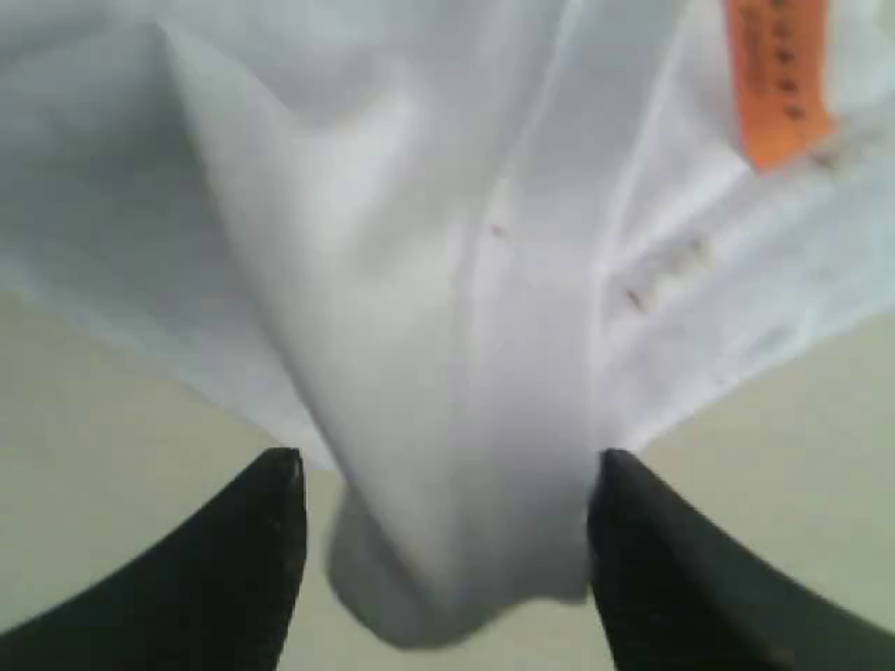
Side of the orange tag with respect to the end effector: left or right?
A) left
B) right
B

How far is the orange tag in front of your fingers, counting only the direction they point?
A) 1.0 in
B) 2.2 in
B

